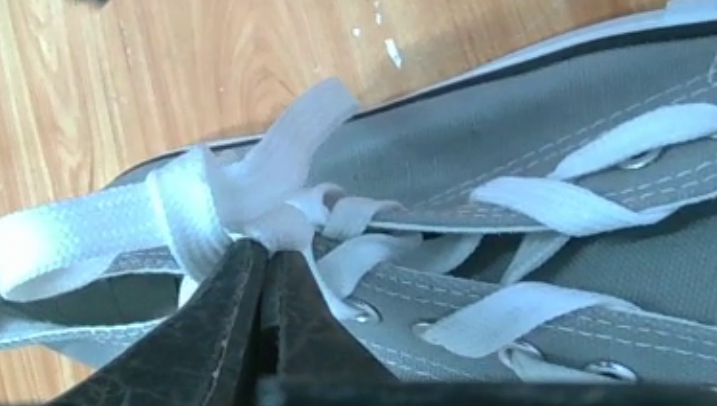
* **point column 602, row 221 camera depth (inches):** 6
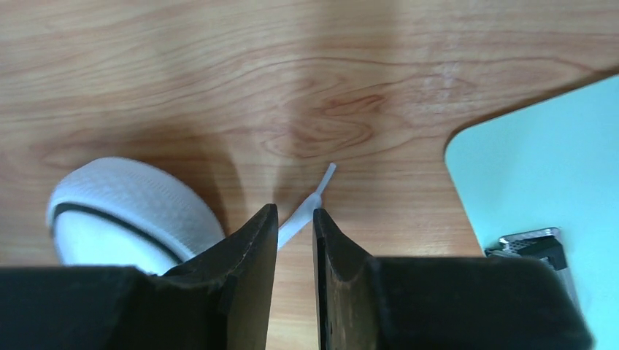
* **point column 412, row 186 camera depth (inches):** 5
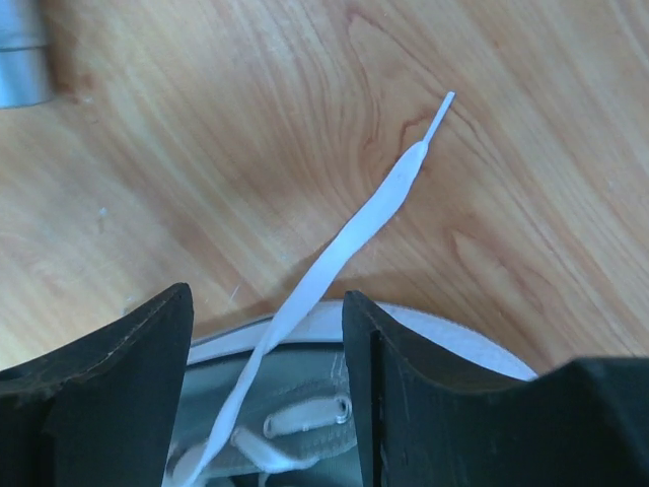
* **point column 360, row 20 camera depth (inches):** 6
